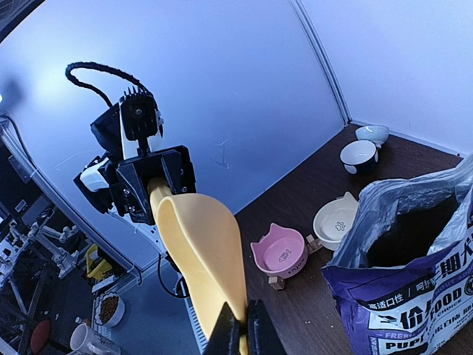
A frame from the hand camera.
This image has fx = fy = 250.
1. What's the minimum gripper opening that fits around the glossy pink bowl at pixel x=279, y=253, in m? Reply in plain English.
To fit around the glossy pink bowl at pixel x=279, y=253, the fingers should spread 0.127 metres.
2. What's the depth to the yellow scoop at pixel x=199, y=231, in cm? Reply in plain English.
Along the camera's viewing axis, the yellow scoop at pixel x=199, y=231 is 10.8 centimetres out.
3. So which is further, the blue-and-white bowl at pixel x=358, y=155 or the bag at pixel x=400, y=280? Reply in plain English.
When the blue-and-white bowl at pixel x=358, y=155 and the bag at pixel x=400, y=280 are compared by camera distance, the farther is the blue-and-white bowl.
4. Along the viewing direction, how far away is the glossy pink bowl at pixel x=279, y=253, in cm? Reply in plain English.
From where the picture was taken, the glossy pink bowl at pixel x=279, y=253 is about 59.4 centimetres away.
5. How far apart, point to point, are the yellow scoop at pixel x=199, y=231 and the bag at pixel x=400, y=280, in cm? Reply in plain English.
Straight-line distance, the yellow scoop at pixel x=199, y=231 to the bag at pixel x=400, y=280: 19.4 centimetres.
